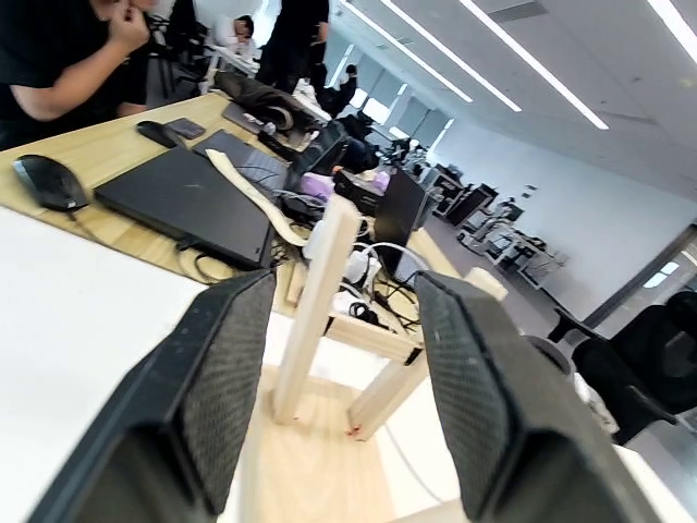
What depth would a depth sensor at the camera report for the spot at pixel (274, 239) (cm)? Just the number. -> 69.0
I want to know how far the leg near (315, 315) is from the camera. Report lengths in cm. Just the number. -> 26.6
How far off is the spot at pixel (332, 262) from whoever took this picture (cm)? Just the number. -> 24.2
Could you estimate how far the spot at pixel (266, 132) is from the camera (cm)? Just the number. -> 132.3
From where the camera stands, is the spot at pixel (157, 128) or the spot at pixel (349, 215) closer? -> spot at pixel (349, 215)
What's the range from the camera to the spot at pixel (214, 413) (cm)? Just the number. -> 6.2
